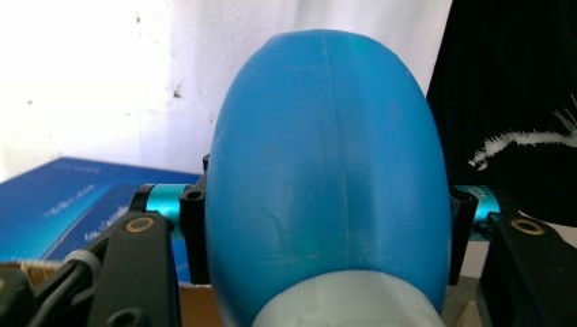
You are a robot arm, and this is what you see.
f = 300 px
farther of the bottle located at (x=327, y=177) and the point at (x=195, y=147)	the point at (x=195, y=147)
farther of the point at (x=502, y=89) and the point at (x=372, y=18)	the point at (x=502, y=89)
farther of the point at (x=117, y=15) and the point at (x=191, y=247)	the point at (x=117, y=15)
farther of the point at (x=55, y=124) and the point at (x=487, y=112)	the point at (x=487, y=112)
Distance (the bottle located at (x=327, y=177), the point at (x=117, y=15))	12.2 inches
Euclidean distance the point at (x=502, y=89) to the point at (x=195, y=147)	14.6 inches
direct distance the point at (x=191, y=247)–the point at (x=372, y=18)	11.0 inches
